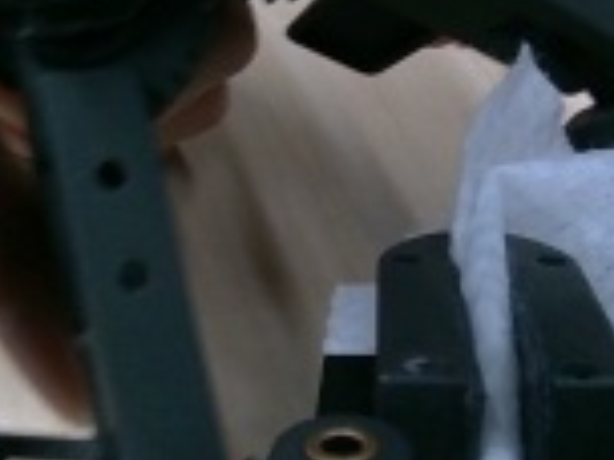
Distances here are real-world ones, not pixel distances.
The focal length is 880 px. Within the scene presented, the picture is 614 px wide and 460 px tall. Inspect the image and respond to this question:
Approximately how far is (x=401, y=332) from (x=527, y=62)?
0.052m

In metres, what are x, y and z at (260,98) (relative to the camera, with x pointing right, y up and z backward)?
(-0.010, 0.029, -0.198)

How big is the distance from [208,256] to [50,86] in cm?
8.4

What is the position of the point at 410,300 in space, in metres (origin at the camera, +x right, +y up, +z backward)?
(0.010, -0.007, -0.083)

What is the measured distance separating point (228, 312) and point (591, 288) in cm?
9.5

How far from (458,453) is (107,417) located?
3.7 cm

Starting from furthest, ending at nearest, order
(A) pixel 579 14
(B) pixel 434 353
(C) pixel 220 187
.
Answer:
(C) pixel 220 187 > (A) pixel 579 14 > (B) pixel 434 353

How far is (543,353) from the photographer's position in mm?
69

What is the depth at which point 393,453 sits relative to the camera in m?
0.066

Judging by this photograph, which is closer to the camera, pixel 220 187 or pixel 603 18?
pixel 603 18

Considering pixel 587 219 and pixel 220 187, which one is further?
pixel 220 187

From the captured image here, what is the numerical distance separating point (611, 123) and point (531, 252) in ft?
0.149

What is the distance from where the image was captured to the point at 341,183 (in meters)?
0.181

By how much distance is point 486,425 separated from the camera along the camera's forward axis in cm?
7.7

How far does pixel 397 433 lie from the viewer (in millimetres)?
68

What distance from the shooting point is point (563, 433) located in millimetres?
66

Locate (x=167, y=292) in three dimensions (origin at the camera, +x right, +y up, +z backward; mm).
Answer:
(-14, -6, -91)

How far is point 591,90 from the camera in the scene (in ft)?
0.406

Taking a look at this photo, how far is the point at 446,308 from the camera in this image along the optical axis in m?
0.081

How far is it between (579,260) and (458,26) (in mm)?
45

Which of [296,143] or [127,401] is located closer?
[127,401]

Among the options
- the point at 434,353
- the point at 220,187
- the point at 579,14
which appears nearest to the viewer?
the point at 434,353

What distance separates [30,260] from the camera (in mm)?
98
